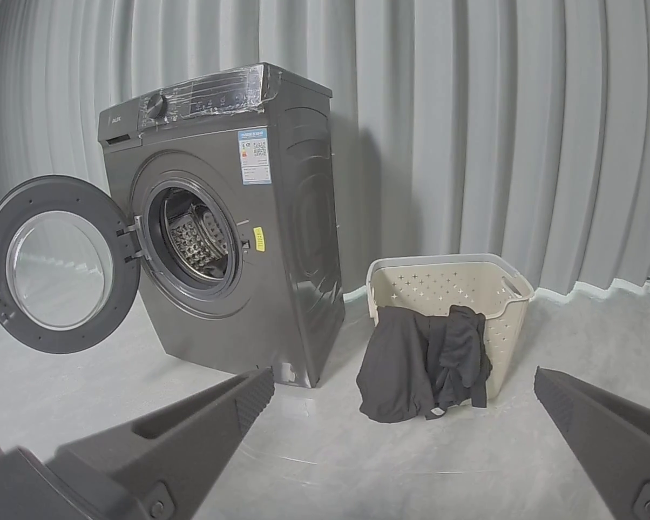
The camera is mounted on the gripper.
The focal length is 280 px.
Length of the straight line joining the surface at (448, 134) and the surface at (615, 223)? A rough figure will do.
It comes to 86 cm.
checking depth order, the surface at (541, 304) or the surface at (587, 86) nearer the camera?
The surface at (587, 86) is closer.
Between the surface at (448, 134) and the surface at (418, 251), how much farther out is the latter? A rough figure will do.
28 cm, approximately.
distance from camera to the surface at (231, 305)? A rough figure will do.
I'd say 76 cm.
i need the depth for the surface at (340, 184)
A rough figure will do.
106 cm from the camera.
